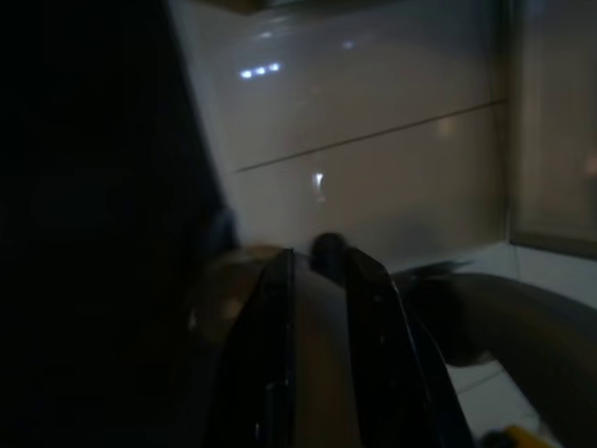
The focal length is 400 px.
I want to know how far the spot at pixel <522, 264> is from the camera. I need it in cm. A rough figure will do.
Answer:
~86 centimetres
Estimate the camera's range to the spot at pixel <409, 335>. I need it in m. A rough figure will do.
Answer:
~0.08 metres
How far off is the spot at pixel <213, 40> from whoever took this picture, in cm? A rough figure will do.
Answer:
~66 centimetres
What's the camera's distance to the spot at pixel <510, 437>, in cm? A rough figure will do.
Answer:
~89 centimetres
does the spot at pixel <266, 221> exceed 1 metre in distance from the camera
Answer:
no
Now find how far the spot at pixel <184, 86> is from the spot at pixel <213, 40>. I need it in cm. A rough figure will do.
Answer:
~9 centimetres
